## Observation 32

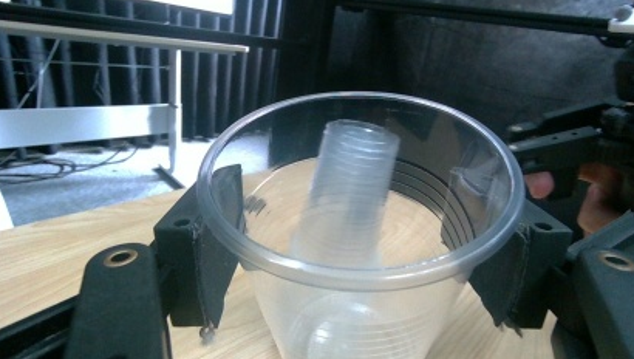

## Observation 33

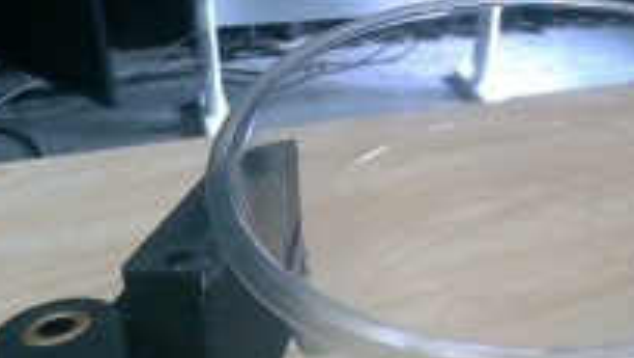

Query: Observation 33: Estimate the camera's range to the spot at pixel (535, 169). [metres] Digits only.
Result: 0.12
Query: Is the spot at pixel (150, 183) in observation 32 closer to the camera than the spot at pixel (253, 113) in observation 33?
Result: No.
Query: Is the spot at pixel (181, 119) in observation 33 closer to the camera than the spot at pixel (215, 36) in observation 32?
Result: No.
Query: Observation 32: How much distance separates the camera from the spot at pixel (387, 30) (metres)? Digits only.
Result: 1.36
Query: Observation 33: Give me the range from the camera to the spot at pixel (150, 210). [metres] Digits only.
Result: 0.37
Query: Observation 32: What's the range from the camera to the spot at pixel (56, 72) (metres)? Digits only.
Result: 1.64
